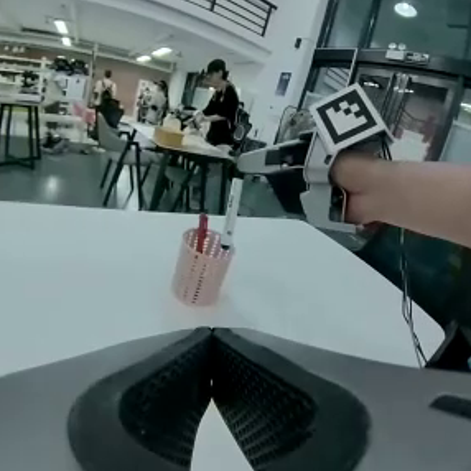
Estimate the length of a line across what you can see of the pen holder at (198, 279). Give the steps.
Real size ≈ 12.4 cm
Edges: (194, 306), (210, 232)
Size in the image = √((210 − 194)² + (306 − 232)²) = 76 px
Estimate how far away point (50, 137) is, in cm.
336.5
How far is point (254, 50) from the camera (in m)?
4.629
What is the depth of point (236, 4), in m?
4.220
